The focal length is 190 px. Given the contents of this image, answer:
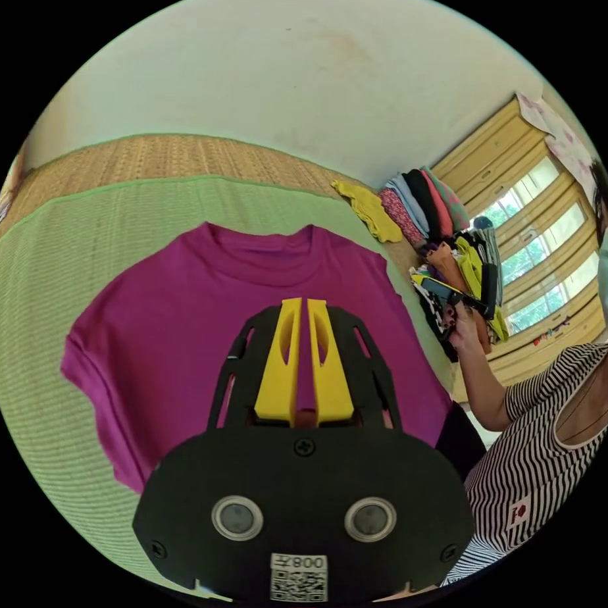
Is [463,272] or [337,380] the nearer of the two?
[337,380]

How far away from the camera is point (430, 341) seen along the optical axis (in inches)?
21.65

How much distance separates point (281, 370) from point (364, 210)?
32.12 inches

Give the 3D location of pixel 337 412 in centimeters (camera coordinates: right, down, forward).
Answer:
(1.3, 4.0, 6.1)

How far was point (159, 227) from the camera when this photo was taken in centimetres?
23.3

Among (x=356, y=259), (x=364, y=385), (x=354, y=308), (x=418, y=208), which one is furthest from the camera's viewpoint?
(x=418, y=208)

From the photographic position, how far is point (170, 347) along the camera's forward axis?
0.18 meters

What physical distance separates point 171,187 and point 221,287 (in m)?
0.26

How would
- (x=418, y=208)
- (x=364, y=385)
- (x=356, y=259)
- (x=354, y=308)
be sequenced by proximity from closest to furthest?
(x=364, y=385)
(x=354, y=308)
(x=356, y=259)
(x=418, y=208)

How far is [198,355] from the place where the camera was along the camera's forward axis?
0.635 ft

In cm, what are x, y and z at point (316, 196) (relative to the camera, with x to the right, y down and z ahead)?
(4.3, -35.7, 55.6)

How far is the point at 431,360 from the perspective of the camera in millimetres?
498

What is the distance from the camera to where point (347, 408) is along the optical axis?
0.06m

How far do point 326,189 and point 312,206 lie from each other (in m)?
0.21

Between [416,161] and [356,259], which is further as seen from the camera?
[416,161]

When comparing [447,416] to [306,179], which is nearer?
[447,416]

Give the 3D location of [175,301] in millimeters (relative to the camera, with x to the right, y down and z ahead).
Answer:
(-163, -3, 202)

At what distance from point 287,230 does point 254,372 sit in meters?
0.37

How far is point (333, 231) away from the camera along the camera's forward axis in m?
0.50

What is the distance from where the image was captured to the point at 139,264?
18.7 cm

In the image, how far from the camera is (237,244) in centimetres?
28.7

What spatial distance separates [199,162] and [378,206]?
85.6 cm

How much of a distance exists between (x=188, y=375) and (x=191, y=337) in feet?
0.15
